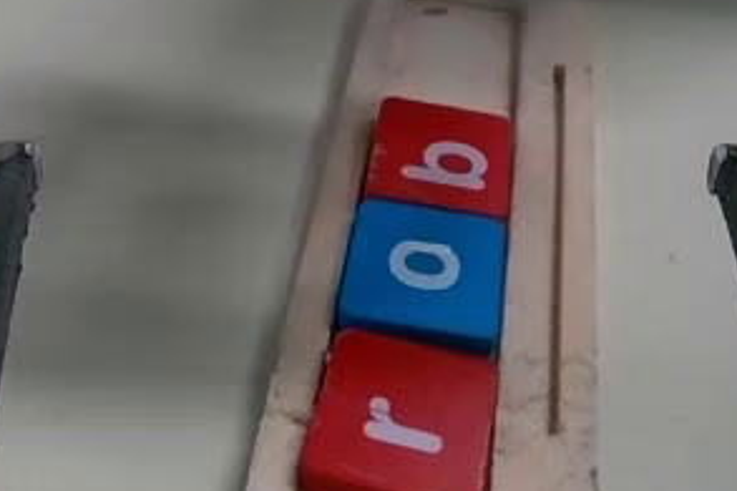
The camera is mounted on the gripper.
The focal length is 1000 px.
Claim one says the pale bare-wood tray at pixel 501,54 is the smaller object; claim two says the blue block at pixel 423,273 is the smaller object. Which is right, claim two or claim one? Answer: Claim two.
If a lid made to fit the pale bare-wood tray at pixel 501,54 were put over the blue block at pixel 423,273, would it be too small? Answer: No.
